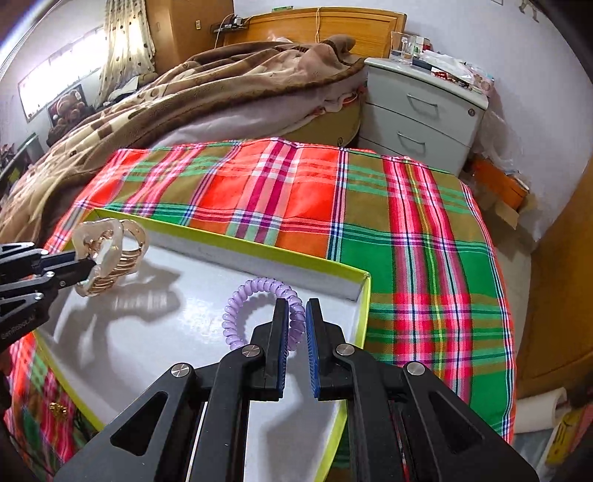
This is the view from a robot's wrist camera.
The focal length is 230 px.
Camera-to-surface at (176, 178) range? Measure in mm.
228 millimeters
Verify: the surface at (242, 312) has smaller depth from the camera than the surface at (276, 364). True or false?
false
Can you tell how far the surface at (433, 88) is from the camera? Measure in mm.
442 millimeters
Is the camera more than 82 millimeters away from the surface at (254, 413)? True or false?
true
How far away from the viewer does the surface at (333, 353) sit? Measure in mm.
75 millimeters
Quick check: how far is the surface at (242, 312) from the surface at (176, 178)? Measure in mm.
180 millimeters
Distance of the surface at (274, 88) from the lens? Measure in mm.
448 millimeters
